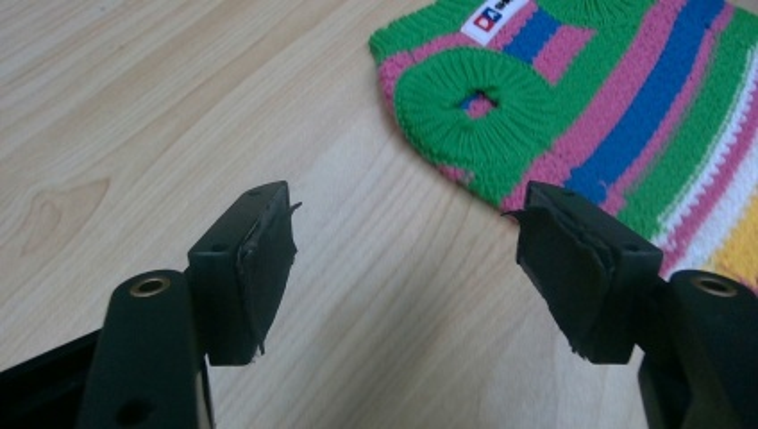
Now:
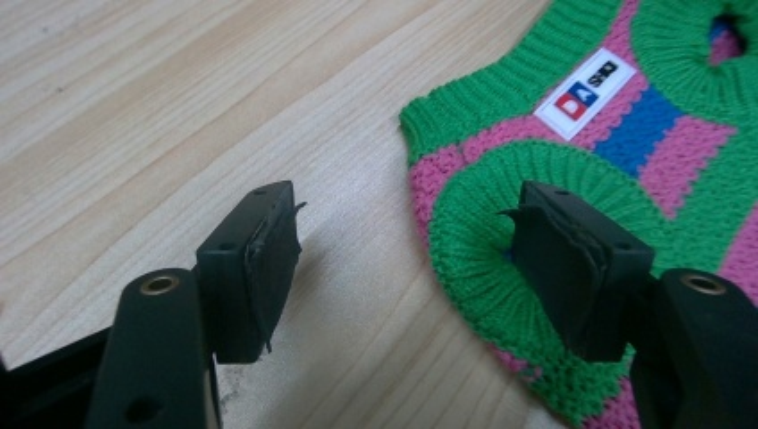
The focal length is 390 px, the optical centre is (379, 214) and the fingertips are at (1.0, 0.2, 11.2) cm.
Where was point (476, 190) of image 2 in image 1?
[423, 77]
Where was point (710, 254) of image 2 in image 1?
[580, 103]
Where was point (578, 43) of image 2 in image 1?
out of view
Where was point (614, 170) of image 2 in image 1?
[516, 61]
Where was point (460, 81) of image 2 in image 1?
[409, 16]
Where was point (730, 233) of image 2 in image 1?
[592, 91]
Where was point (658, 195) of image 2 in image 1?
[545, 73]
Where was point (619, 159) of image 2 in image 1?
[519, 54]
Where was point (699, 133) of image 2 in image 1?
[573, 34]
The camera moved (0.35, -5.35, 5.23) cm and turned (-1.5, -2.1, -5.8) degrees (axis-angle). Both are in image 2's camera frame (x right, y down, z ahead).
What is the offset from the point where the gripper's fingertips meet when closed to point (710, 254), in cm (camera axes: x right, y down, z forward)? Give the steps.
Same point in image 1: (580, 103)
Lens distortion: small
With the camera's turn undone = (580, 103) rotated by (1.5, 2.1, 5.8) degrees = (611, 112)
Disparity in y = 112 - 254 = -142 px
Pixels from centre = 112 - 214 = -102 px
Depth = (focal length · move down - pixels from centre · move ahead) / disparity = (390 · (-5.35) - (-102) · 5.23) / (-142) = (-2086.5 - (-533.46)) / (-142) = -1553.04 / (-142) = 10.9 cm
Right of the camera ≈ 9.4 cm
Down from the camera ≈ 1.1 cm
Offset = (right, down, depth) - fingertips = (9.4, 1.1, 10.9) - (1.0, 0.2, 11.2) = (8.4, 0.9, -0.3) cm
Is that point where the fingertips would close? no
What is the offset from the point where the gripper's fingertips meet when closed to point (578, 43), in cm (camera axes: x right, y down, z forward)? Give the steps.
Same point in image 1: out of view, so can't triangulate
Estimated depth ≈ 13.7 cm
Right of the camera = (x - centre x) · depth / focal length = (578 - 379) · 13.7 / 390 = 7.0 cm
Down from the camera = (y - centre y) · depth / focal length = (43 - 214) · 13.7 / 390 = -6.0 cm
Offset = (right, down, depth) - fingertips = (7.0, -6.0, 13.7) - (1.0, 0.2, 11.2) = (6.0, -6.2, 2.5) cm
Is that point where the fingertips would close? no
